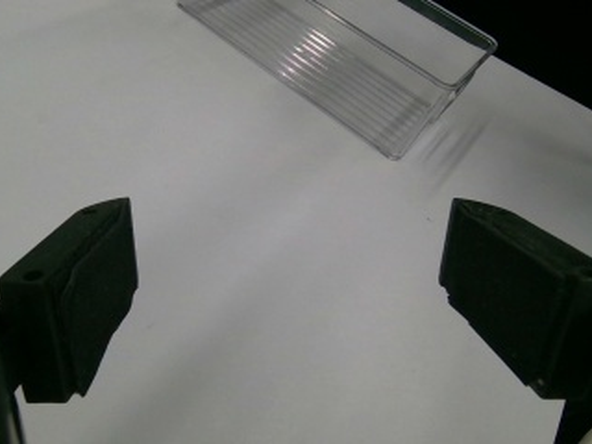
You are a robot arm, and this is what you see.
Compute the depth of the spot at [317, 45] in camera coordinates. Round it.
39 centimetres.
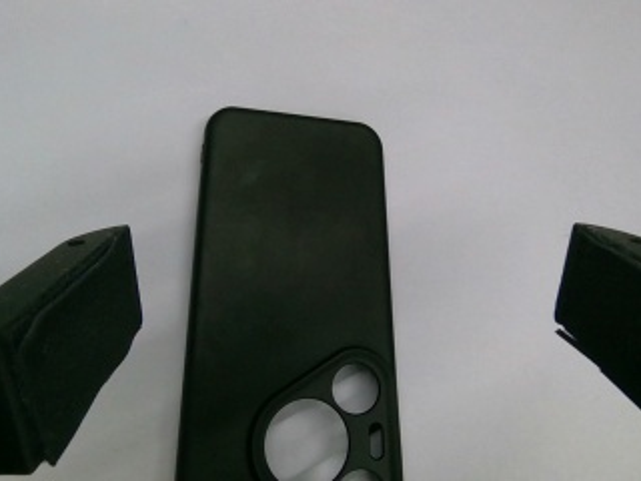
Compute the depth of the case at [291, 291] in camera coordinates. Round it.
17 centimetres.
